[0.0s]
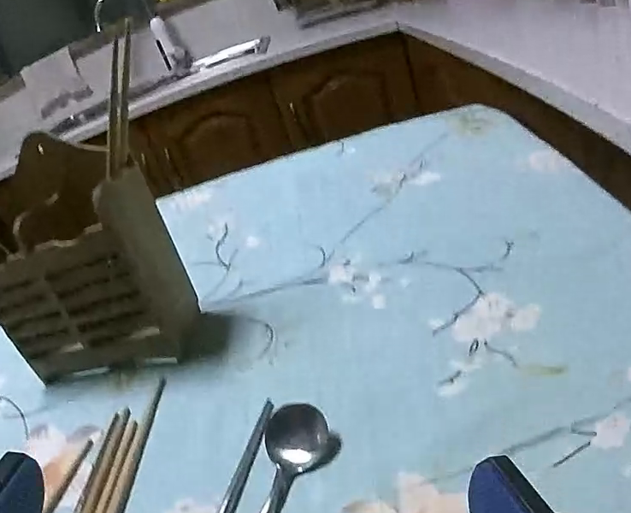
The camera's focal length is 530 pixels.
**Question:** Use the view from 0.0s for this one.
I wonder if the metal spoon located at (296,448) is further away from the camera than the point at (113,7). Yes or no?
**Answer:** no

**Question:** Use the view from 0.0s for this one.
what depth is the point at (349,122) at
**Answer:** approximately 53.4 in

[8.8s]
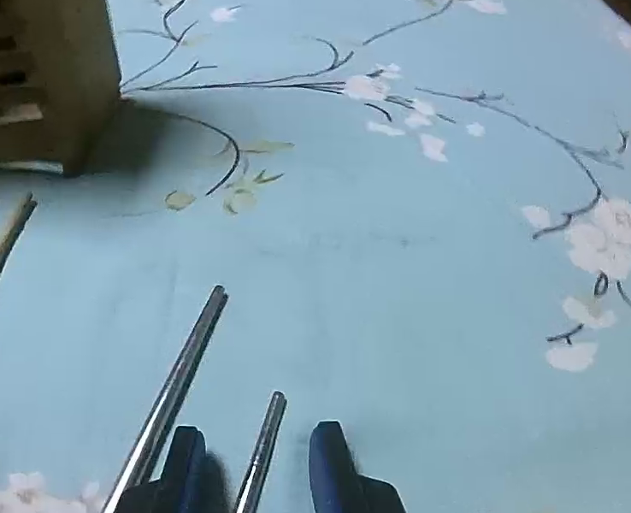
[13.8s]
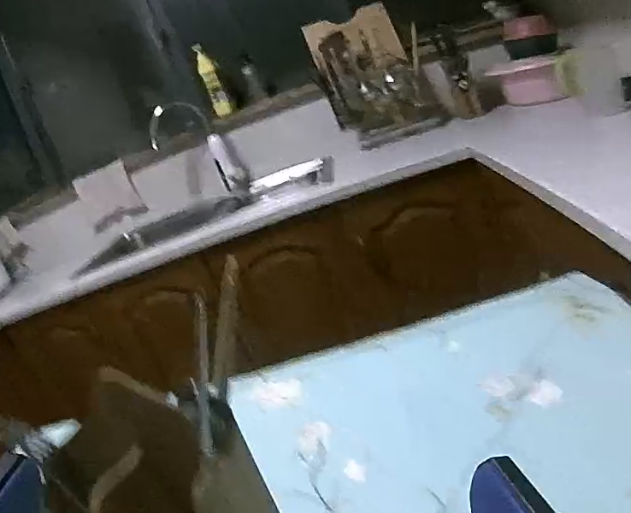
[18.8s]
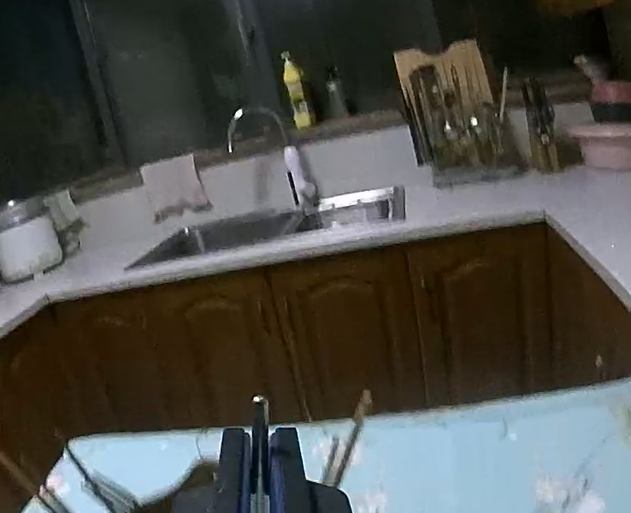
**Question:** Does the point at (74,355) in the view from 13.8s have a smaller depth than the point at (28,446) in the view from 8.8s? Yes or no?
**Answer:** no

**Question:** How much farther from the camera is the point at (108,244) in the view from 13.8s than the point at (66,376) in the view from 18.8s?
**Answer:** 12.0 in

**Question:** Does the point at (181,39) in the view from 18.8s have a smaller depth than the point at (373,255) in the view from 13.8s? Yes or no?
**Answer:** no

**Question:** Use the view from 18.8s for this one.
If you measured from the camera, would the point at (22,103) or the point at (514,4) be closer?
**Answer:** the point at (514,4)

